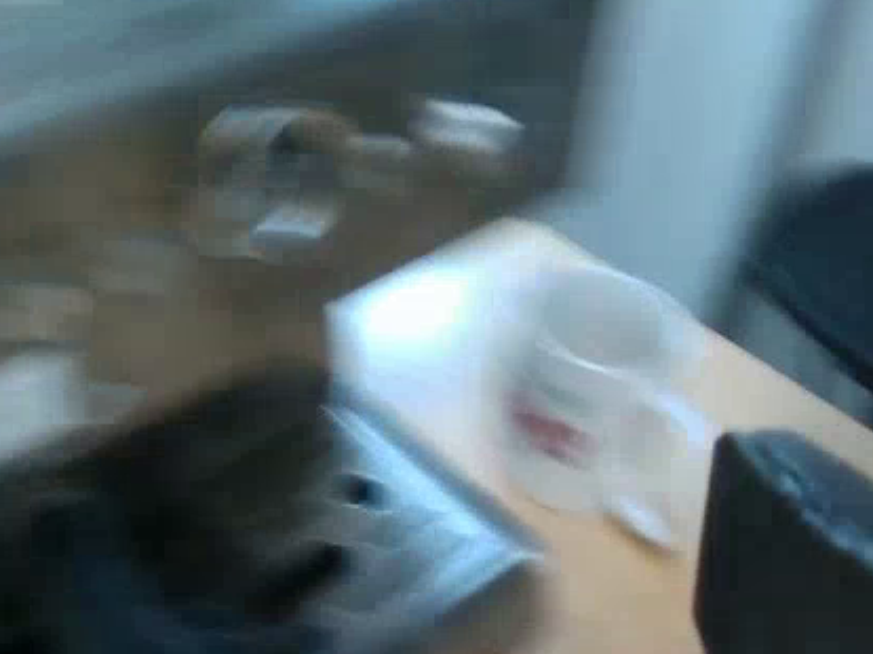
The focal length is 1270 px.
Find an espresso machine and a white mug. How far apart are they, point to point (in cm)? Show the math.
Espresso machine: at (66, 159), depth ≈ 27.3 cm
White mug: at (599, 431), depth ≈ 61.6 cm
Offset across the image ≈ 22.5 cm
Depth offset = 61.6 − 27.3 = 34.3 cm
Total distance = √(offset across the image² + depth offset²) = √(22.5² + 34.3²) = 41.0 cm
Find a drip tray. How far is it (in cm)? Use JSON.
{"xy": [262, 560], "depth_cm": 51.1}
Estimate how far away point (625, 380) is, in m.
0.589
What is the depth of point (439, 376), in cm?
69.8
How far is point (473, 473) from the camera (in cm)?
64.2
